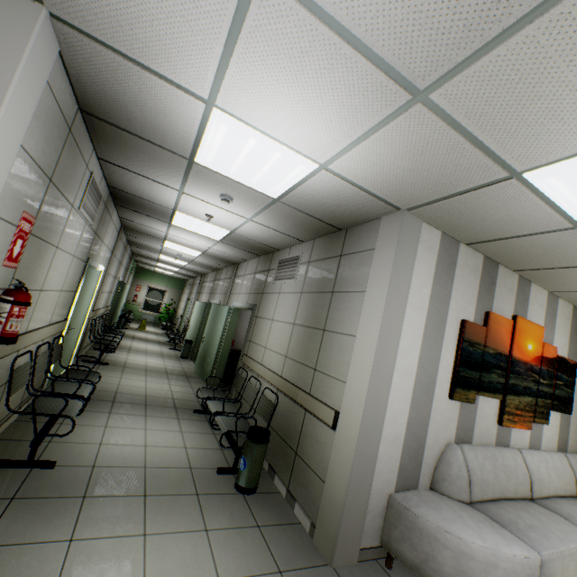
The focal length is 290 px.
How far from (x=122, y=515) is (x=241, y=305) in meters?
4.60

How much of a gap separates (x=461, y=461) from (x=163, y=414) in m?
4.27

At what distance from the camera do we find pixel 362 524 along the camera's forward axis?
2611 millimetres

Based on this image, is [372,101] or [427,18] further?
[372,101]

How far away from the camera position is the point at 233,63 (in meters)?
1.71

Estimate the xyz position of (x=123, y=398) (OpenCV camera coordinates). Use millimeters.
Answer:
(-2896, 1918, 5051)

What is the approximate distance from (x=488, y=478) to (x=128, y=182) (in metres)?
5.69

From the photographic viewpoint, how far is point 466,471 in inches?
117

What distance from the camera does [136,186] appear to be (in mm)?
4102

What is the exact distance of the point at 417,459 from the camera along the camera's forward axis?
2975 mm

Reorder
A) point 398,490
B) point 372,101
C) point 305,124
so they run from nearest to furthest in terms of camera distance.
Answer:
point 372,101 < point 305,124 < point 398,490

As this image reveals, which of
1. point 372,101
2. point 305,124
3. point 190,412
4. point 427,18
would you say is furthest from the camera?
point 190,412

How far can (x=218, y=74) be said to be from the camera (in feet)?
6.00

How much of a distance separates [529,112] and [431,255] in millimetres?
1690

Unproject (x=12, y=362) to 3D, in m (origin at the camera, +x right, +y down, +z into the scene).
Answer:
(-2.79, 0.75, 2.91)

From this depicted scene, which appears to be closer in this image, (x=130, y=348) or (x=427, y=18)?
(x=427, y=18)

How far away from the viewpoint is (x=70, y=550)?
2023 mm

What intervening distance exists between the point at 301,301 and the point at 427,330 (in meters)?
1.79

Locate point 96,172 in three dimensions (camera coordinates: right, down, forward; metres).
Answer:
(-2.44, -1.47, 3.66)

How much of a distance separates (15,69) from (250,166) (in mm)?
1659

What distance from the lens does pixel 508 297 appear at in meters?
3.74

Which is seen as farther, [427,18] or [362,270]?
[362,270]

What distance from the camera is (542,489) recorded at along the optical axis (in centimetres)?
351
